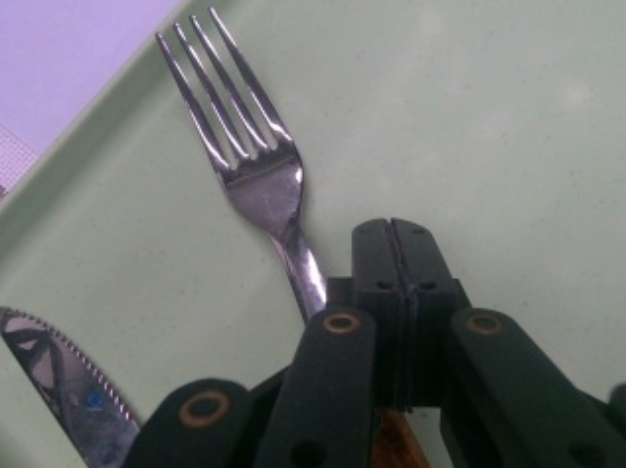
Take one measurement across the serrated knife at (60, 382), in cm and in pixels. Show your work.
Physical span ~ 1.5 cm
Edges: (40, 396), (91, 362)
Span in the image = sqrt((91 - 40)**2 + (396 - 362)**2) = 61 px
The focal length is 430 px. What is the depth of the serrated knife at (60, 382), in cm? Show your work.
Distance from the camera = focal length * physical span / span in the image = 430 * 1.5 / 61 = 10.6 cm
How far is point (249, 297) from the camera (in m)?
0.115
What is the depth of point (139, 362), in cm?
11.3
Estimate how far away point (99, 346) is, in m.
0.116
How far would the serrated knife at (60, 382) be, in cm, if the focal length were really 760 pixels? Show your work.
Distance from the camera = focal length * physical span / span in the image = 760 * 1.5 / 61 = 18.7 cm
